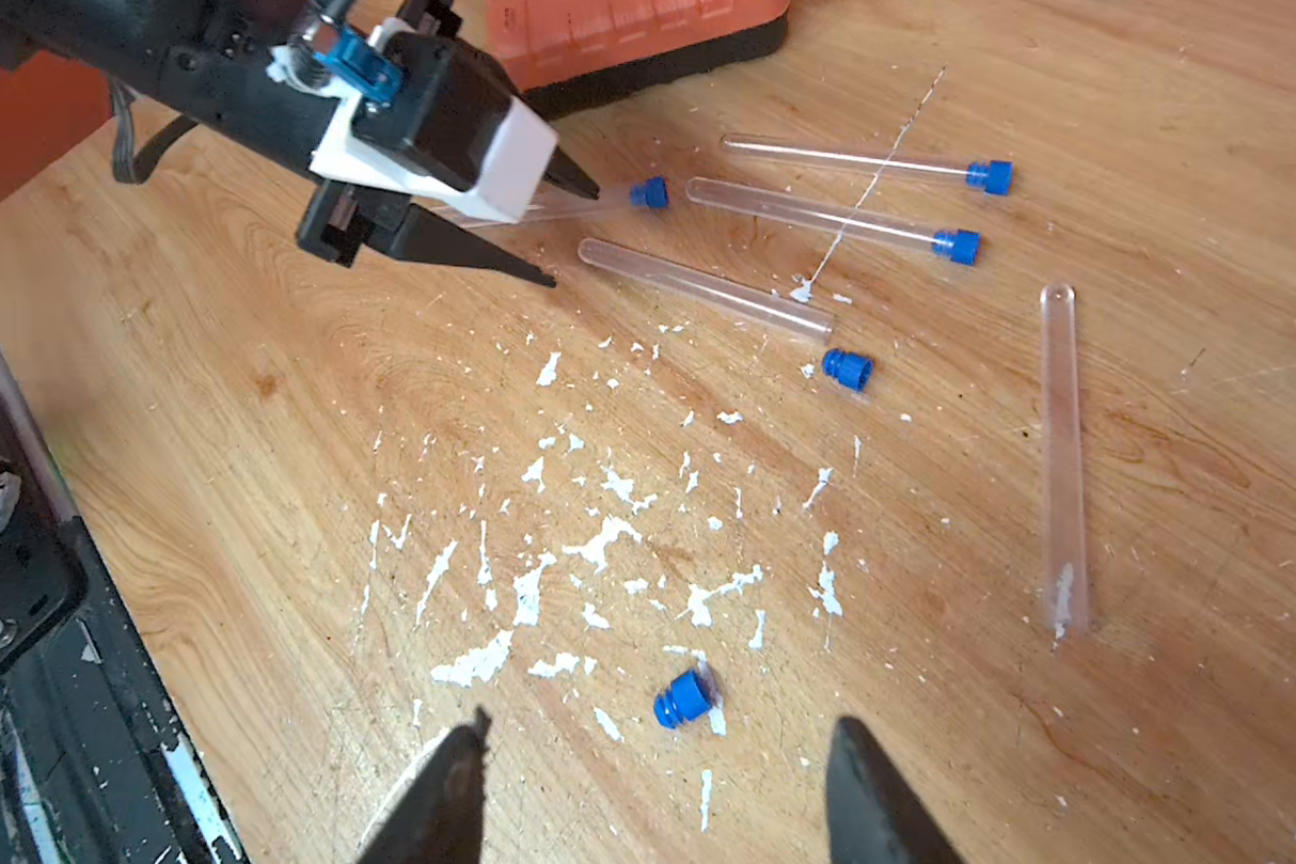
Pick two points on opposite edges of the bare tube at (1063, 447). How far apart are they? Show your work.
Actual span ~ 14.9 cm
Edge pixels: (1058, 286), (1070, 629)
Span in pixels = sqrt((1070 - 1058)**2 + (629 - 286)**2) = 343 px
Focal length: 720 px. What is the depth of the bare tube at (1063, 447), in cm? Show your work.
Distance from the camera = focal length * actual span / span in pixels = 720 * 14.9 / 343 = 31.3 cm
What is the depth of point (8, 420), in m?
0.45
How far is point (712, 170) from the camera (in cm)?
43.5
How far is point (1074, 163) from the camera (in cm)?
38.5
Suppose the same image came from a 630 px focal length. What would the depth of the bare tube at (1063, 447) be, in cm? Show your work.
Distance from the camera = focal length * actual span / span in pixels = 630 * 14.9 / 343 = 27.4 cm
